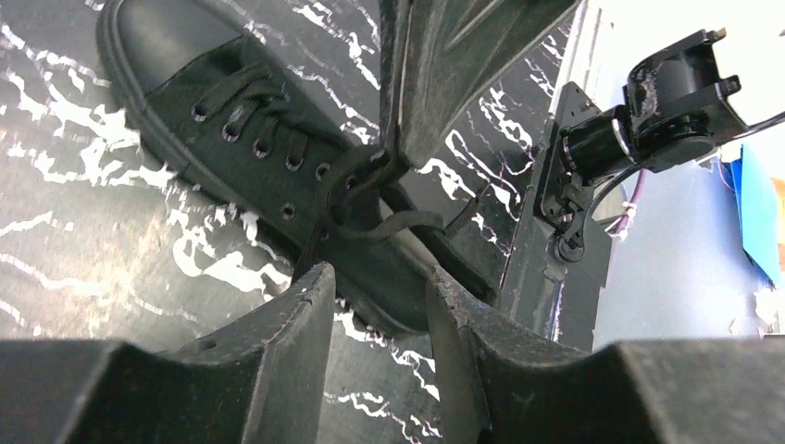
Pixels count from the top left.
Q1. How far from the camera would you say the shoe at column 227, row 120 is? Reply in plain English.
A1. 194mm or so.

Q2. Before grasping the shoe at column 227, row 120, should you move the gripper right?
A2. no

